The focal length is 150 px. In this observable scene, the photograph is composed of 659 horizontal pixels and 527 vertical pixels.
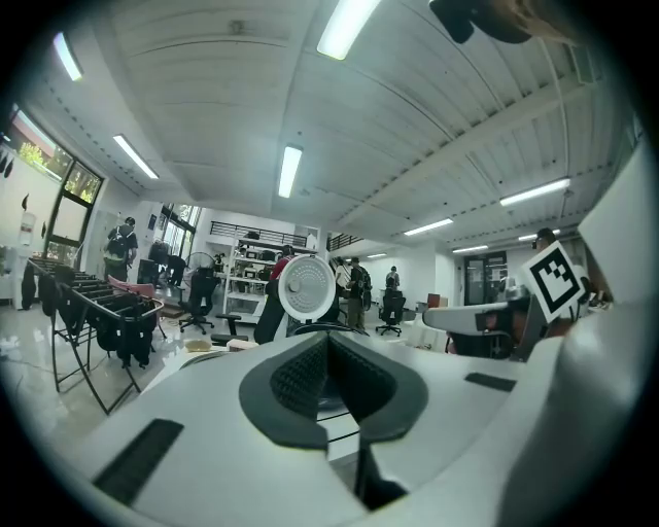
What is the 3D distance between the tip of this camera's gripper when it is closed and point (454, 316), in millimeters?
133

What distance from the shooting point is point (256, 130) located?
149.9cm

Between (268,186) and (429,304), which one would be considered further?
(429,304)

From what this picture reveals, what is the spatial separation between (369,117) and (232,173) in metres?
2.383

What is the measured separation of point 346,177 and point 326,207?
123.3 cm

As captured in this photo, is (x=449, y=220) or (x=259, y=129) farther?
(x=449, y=220)

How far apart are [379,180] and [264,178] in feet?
6.679

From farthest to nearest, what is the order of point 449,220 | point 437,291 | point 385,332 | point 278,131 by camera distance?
point 437,291 > point 385,332 > point 449,220 > point 278,131

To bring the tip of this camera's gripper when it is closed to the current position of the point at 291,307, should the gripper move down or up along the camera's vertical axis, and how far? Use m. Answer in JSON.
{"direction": "down", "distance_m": 0.134}

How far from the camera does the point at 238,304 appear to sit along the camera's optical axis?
3.343 meters

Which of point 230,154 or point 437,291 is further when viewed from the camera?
point 437,291

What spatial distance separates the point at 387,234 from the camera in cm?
497.9

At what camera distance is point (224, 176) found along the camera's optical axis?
7.896 ft

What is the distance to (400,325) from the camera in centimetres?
402.7

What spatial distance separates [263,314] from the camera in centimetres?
139.4

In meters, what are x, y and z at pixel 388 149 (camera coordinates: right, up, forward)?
(0.823, 1.450, 1.752)

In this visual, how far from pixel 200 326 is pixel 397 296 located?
4.033 metres

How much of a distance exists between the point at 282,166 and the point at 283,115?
65.2 cm

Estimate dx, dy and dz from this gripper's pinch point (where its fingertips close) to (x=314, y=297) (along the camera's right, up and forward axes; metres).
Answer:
(-0.061, -0.115, 0.527)

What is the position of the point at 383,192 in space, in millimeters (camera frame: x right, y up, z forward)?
(1041, 1203, 2655)

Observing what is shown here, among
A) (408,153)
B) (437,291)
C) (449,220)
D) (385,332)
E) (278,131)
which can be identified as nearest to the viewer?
(278,131)

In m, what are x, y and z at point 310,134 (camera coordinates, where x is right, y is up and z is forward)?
(-0.208, 1.545, 1.632)

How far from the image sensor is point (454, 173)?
184.3 cm

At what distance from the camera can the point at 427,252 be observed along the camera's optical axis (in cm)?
476.5

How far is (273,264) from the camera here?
3.259 meters

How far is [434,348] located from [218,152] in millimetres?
3728

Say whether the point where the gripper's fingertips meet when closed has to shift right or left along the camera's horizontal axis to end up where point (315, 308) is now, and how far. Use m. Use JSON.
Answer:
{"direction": "left", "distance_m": 0.056}
